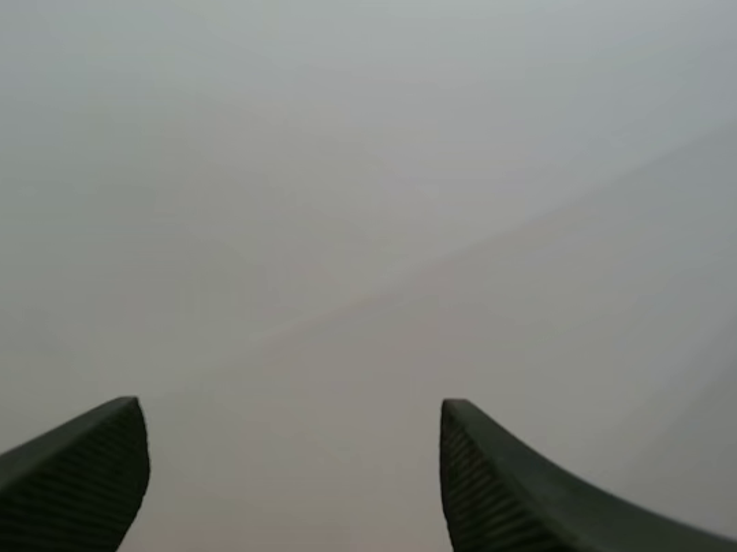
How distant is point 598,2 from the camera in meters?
0.31

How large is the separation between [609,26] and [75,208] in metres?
0.36

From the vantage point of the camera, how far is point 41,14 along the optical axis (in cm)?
30.4

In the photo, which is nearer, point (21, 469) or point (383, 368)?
point (21, 469)

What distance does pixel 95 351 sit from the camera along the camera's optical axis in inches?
15.42

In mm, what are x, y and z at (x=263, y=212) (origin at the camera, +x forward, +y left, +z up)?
(353, 70, 43)

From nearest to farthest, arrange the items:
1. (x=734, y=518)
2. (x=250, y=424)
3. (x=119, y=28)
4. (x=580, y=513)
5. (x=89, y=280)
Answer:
(x=580, y=513), (x=119, y=28), (x=89, y=280), (x=250, y=424), (x=734, y=518)

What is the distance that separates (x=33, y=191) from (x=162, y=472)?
0.24 meters

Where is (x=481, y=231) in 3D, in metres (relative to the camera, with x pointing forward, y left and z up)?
(0.362, -0.077, 0.030)

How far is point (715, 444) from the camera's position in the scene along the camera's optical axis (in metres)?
0.44

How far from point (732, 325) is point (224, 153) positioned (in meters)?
0.38

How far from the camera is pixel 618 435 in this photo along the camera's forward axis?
1.412 ft

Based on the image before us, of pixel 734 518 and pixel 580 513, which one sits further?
pixel 734 518

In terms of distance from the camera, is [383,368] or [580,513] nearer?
[580,513]

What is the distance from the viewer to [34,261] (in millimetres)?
363

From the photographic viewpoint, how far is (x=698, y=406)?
1.385ft

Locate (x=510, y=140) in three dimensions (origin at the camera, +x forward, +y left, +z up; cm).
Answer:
(34.0, -9.0, 8.7)

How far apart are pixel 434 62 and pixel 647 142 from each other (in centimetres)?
14.8

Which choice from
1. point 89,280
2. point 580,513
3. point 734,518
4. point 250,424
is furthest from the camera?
point 734,518

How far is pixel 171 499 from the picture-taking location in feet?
1.47

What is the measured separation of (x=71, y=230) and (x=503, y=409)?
343 mm

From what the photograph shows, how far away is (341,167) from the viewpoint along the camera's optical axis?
342 mm

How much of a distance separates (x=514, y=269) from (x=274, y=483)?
26.3cm
